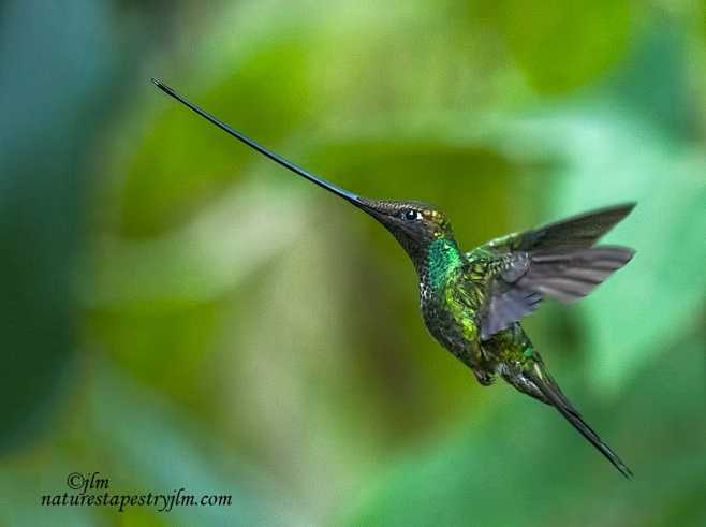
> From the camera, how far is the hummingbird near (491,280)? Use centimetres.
~61.9cm
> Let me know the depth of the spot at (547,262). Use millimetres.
~596mm
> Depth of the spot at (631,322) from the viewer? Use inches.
~31.3in
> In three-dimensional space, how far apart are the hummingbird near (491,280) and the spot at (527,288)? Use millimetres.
~28mm
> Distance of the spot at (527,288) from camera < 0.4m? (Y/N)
N
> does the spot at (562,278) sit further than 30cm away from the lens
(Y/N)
Y
